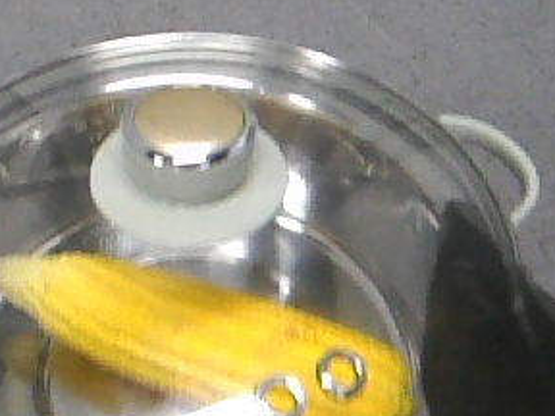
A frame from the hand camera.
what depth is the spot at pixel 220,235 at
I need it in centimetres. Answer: 31.6 centimetres.
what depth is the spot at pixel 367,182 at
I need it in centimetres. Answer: 40.9 centimetres.
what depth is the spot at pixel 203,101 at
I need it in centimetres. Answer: 31.8 centimetres.
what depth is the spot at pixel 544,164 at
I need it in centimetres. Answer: 58.6 centimetres.
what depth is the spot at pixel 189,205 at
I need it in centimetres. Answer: 31.9 centimetres.
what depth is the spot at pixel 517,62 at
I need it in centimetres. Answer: 65.7 centimetres.
